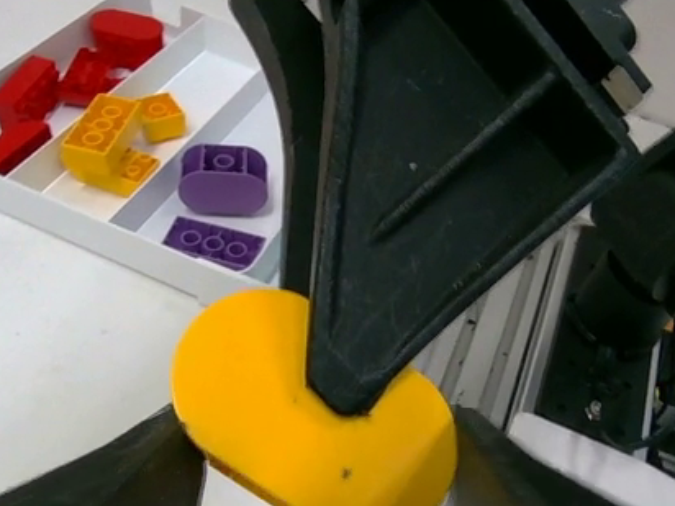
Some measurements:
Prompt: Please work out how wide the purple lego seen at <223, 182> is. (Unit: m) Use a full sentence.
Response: The purple lego seen at <223, 182> measures 0.059 metres across.

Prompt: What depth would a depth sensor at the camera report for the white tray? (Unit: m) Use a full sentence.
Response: The estimated depth of the white tray from the camera is 0.585 metres.

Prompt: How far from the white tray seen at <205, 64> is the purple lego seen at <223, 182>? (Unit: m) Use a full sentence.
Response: The real-world distance between the purple lego seen at <223, 182> and the white tray seen at <205, 64> is approximately 0.203 metres.

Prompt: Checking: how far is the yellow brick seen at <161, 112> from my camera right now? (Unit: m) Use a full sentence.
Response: From the lens, the yellow brick seen at <161, 112> is about 0.502 metres away.

